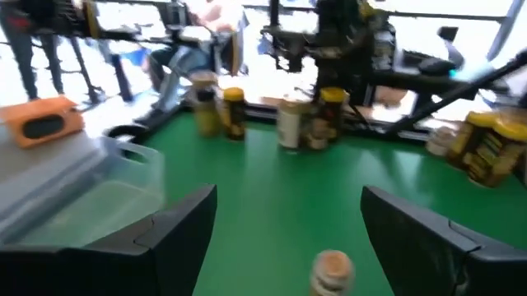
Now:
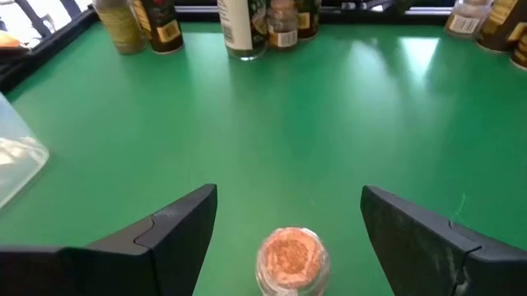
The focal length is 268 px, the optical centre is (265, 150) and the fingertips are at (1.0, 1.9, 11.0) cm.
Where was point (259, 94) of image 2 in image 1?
[296, 177]
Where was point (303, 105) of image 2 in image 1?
[328, 188]
